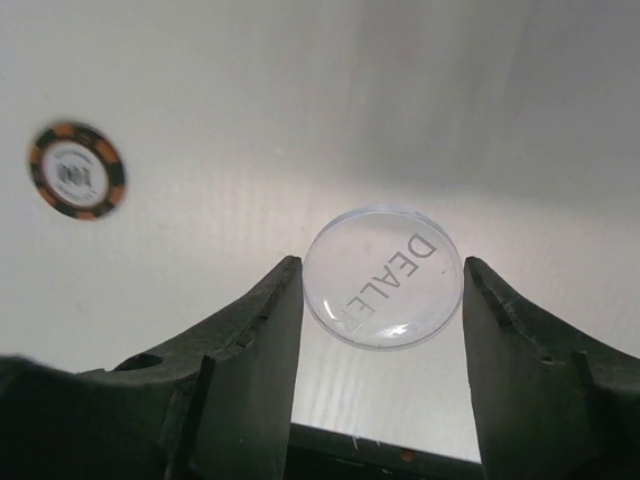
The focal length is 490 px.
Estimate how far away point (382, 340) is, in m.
0.155
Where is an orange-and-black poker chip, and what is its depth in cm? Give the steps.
Location: (77, 172)
Edge pixels: (40, 134), (115, 208)
Span in the image = √((115 − 40)² + (208 − 134)²) = 105 px
Real span ≈ 4.0 cm
Depth = focal length × real span ÷ span in the image = 490 × 4.0 ÷ 105 = 18.7 cm
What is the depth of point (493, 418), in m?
0.102
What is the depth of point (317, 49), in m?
0.171
